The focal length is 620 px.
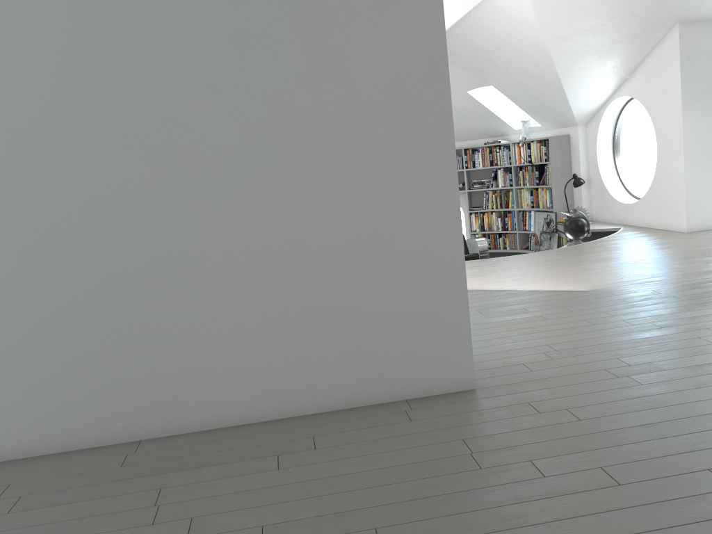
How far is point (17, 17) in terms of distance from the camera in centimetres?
266

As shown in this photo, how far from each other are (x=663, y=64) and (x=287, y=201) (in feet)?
21.0

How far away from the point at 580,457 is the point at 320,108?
1846mm

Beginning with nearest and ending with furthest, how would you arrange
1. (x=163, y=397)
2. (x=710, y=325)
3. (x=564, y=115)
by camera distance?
(x=163, y=397)
(x=710, y=325)
(x=564, y=115)

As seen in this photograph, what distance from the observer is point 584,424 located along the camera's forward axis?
2.60m

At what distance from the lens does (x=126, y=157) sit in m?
2.78

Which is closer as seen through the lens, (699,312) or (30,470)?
(30,470)

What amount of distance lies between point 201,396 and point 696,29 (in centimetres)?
708

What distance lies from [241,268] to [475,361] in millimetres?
1491

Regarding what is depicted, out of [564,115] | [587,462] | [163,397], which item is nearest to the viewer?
[587,462]

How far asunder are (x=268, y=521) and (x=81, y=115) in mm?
1890

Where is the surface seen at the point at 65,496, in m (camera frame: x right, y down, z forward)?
(-1.16, 0.99, 2.46)

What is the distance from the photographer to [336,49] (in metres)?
2.85

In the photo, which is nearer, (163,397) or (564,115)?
(163,397)

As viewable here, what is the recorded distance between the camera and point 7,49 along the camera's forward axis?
2670 mm

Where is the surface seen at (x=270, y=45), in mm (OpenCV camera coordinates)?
(-389, -926, 2812)

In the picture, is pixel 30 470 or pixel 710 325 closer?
pixel 30 470

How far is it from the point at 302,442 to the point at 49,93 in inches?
74.8

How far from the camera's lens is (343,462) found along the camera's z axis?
8.19 ft

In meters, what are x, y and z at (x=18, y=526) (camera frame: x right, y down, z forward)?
(-1.24, 1.02, 2.27)

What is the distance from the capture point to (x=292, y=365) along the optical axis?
9.82ft

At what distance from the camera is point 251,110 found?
2.83m

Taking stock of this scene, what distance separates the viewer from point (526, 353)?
11.8 ft
